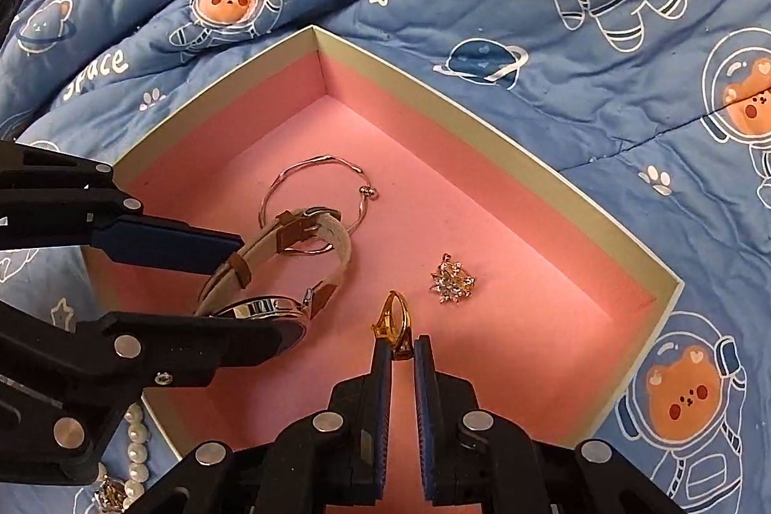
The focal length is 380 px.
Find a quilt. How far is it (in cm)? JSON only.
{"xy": [717, 141], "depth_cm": 15.0}
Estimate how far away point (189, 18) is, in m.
0.195
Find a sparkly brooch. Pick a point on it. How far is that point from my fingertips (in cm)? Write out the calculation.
Where the fingertips would meet: pixel (407, 354), depth ≈ 12.9 cm
Sparkly brooch: pixel (453, 286), depth ≈ 14.8 cm
Forward = object depth - fingertip depth = 14.8 - 12.9 = 1.9 cm
Right of the fingertips ≈ 1.8 cm
Down from the fingertips ≈ -2.2 cm
Total distance = √(forward² + right² + down²) = √(1.9² + 1.8² + (-2.2)²) = 3.4 cm
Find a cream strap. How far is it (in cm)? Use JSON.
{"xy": [340, 253], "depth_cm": 15.8}
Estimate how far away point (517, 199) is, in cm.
14.5
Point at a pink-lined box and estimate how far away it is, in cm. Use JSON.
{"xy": [611, 228], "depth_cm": 11.4}
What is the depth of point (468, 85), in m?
0.204
